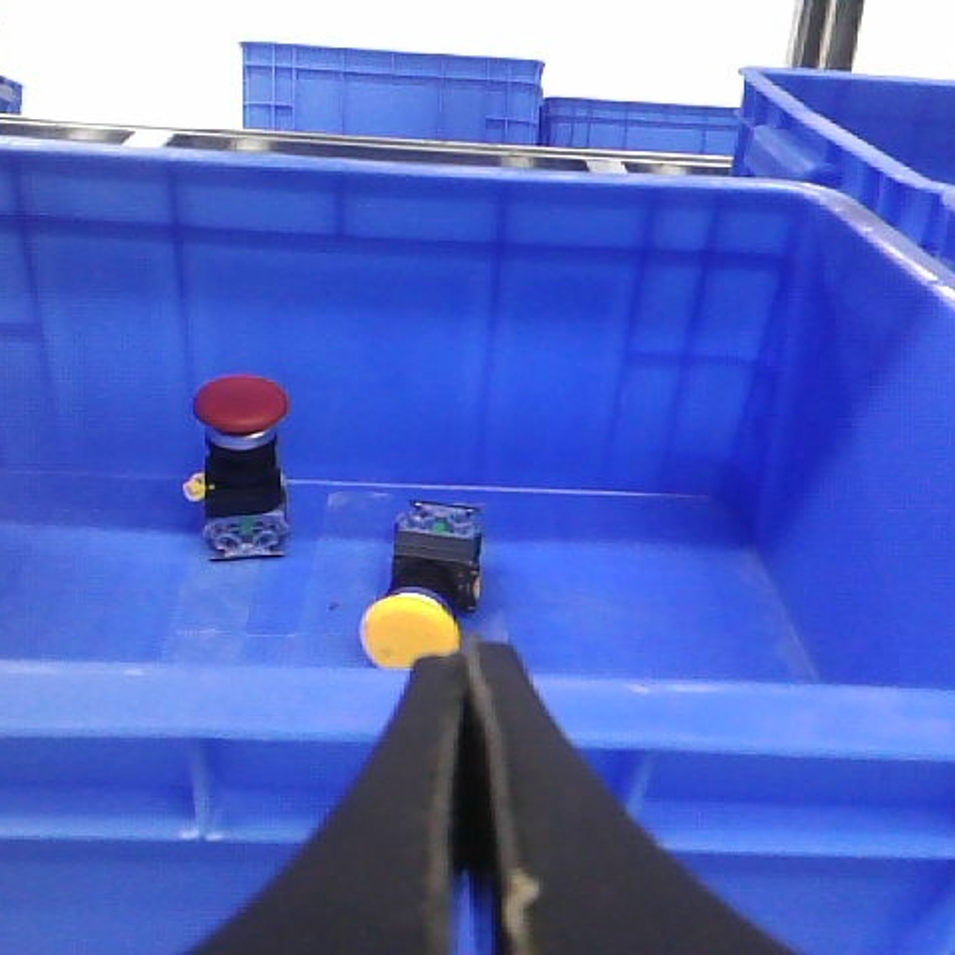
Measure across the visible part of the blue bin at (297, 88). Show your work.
Real span: about 33.2 cm
Opposite edges: (243, 84), (541, 103)
Span in pixels = sqrt((541 - 243)^2 + (103 - 84)^2) = 299 px
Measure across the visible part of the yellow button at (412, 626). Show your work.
Real span: about 3.5 cm
Opposite edges: (362, 644), (450, 613)
Span in pixels = sqrt((450 - 362)^2 + (644 - 613)^2) = 93 px
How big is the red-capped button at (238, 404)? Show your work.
Real span: about 3.6 cm
Opposite edges: (193, 404), (287, 404)
Span in pixels = 287 - 193 = 94 px
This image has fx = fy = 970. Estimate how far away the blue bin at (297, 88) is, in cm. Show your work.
Depth = focal length * real span / span in pixels = 970 * 33.2 / 299 = 107.7 cm
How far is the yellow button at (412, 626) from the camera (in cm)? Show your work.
Depth = focal length * real span / span in pixels = 970 * 3.5 / 93 = 36.5 cm
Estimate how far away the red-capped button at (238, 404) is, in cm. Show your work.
Depth = focal length * real span / span in pixels = 970 * 3.6 / 94 = 37.1 cm
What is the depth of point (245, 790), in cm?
15.0
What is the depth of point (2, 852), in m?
0.167
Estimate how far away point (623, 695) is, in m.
0.146
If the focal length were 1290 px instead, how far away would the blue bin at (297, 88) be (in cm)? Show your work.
Depth = focal length * real span / span in pixels = 1290 * 33.2 / 299 = 143.2 cm
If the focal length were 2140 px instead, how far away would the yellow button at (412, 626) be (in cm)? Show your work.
Depth = focal length * real span / span in pixels = 2140 * 3.5 / 93 = 80.5 cm
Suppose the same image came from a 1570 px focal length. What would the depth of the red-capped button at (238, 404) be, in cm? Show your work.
Depth = focal length * real span / span in pixels = 1570 * 3.6 / 94 = 60.1 cm
